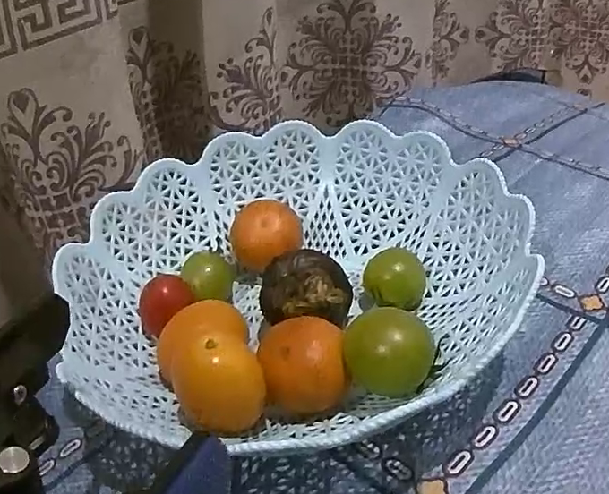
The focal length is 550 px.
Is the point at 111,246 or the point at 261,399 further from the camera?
the point at 111,246

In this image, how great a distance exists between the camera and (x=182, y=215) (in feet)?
0.989

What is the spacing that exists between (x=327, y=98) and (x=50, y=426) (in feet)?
1.199

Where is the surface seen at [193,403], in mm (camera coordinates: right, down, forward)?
(-41, 54, 188)

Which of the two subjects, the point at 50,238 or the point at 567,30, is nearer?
the point at 50,238

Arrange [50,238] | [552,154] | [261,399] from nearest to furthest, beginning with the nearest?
[261,399]
[50,238]
[552,154]

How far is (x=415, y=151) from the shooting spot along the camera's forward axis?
11.35 inches

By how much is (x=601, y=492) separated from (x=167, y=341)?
17.9 centimetres

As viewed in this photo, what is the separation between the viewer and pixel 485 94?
459mm

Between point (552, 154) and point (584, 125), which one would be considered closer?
point (552, 154)

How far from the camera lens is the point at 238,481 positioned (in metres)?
0.196

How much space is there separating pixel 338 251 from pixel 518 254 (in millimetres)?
110

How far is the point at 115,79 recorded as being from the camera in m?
0.290

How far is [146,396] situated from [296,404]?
0.064 m

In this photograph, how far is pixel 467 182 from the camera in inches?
10.37

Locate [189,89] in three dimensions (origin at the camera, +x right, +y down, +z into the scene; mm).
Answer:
(-90, -116, 398)

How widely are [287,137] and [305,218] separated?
0.158 ft

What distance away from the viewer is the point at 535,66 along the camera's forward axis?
56.7 cm

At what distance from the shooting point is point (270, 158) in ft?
1.039

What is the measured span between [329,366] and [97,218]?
14.5 cm

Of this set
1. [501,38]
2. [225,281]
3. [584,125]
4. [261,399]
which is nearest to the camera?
[261,399]

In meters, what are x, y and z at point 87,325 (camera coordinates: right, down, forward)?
(-0.099, 0.033, 0.232)

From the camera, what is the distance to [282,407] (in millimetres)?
206
